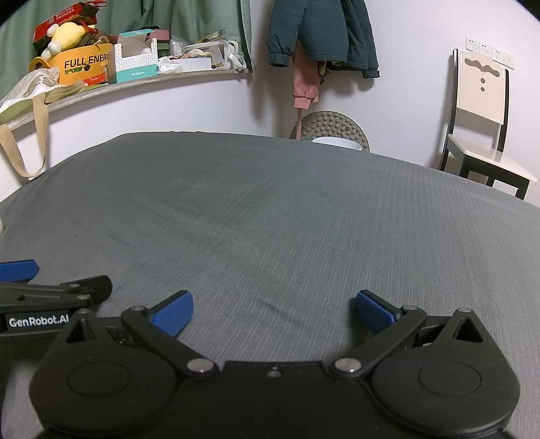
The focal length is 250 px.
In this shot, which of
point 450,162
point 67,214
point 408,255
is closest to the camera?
point 408,255

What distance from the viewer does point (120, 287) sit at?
0.482 ft

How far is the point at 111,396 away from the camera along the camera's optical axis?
1.56 inches

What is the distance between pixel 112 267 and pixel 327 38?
2.534 feet

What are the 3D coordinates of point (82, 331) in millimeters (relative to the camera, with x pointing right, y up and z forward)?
(-73, -36, 73)

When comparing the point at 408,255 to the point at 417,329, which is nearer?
the point at 417,329

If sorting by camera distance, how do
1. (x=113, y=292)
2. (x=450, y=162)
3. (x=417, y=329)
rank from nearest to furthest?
1. (x=417, y=329)
2. (x=113, y=292)
3. (x=450, y=162)

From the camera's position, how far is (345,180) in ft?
0.87

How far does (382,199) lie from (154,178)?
10.42 inches

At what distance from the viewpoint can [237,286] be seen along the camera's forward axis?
149 millimetres

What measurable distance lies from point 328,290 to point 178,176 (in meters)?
0.23

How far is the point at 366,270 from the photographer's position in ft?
0.51

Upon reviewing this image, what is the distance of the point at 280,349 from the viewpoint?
0.373 feet

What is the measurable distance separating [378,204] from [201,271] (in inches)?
6.65

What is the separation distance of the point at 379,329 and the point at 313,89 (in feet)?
2.78

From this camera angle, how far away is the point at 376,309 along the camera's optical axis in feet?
0.34

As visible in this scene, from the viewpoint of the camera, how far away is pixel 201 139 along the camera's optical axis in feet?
1.37

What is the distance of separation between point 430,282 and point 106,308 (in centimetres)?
20.4

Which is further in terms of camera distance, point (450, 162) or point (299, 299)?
point (450, 162)

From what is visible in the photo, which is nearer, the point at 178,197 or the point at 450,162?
the point at 178,197

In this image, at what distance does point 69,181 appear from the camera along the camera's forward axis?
0.32 m

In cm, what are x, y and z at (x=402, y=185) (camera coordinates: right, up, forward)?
(15.1, 6.0, 26.1)

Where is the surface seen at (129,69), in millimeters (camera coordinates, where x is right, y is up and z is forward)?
(-393, 464, 509)
